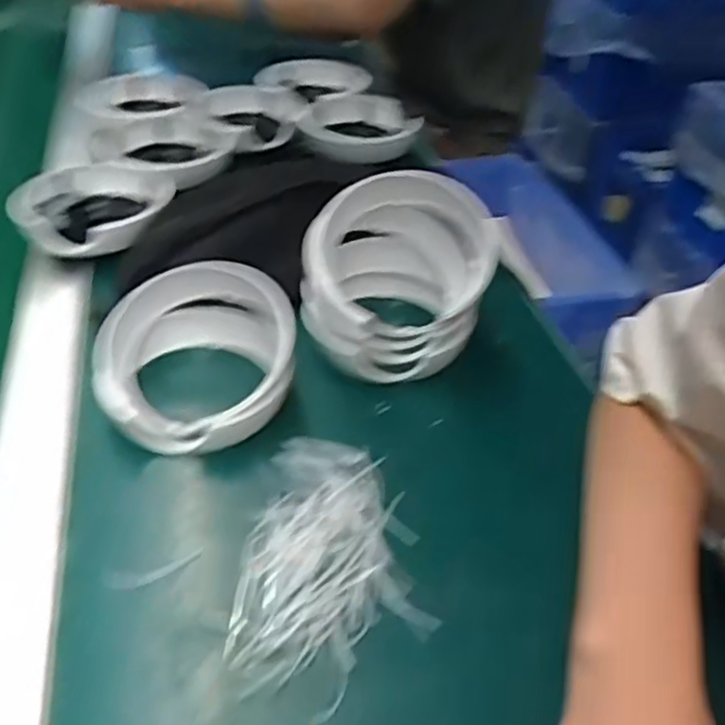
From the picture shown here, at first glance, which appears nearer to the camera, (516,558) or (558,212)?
(516,558)

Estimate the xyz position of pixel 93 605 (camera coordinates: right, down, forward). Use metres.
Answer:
(-0.133, 0.120, 0.356)

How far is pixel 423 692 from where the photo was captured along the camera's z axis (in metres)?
0.33

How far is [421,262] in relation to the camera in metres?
0.55

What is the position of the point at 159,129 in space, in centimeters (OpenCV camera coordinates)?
(-20.5, -23.6, 72.9)

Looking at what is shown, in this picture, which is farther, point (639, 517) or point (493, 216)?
point (493, 216)

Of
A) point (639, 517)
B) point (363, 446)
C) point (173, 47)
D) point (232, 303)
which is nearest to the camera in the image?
point (639, 517)

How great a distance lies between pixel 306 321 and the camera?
497mm

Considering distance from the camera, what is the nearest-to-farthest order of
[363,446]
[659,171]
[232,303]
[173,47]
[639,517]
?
1. [639,517]
2. [363,446]
3. [232,303]
4. [173,47]
5. [659,171]

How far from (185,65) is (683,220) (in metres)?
0.96

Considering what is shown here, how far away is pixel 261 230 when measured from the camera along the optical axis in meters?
0.54

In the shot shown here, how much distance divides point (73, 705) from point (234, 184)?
1.263 feet

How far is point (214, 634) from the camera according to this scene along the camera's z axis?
347mm

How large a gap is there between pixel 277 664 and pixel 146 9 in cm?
96.5

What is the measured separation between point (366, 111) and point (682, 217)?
863mm

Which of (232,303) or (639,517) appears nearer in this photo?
(639,517)

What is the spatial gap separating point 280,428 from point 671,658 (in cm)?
25.4

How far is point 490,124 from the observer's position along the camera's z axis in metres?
1.13

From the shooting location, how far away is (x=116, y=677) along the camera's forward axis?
325 mm

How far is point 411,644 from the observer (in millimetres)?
342

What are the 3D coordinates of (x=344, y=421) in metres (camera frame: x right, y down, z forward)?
(-0.012, 0.038, 0.461)

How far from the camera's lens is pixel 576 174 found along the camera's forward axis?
1787 mm

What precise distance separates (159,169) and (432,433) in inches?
13.99
